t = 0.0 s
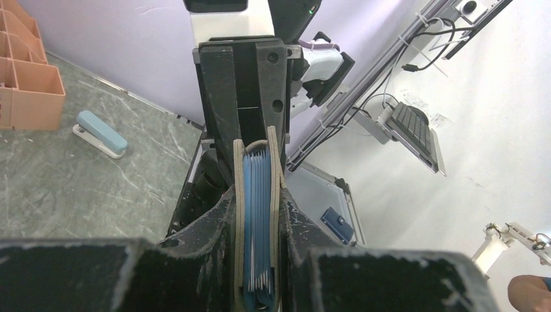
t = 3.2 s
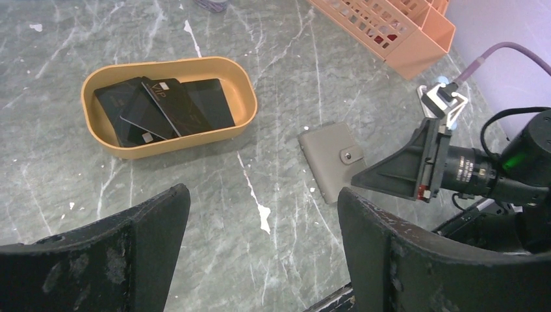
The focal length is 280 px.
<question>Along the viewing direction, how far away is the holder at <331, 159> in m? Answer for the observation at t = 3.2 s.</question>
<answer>Approximately 0.403 m.</answer>
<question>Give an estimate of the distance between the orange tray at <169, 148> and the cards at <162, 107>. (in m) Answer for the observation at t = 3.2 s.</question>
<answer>Close to 0.049 m.</answer>
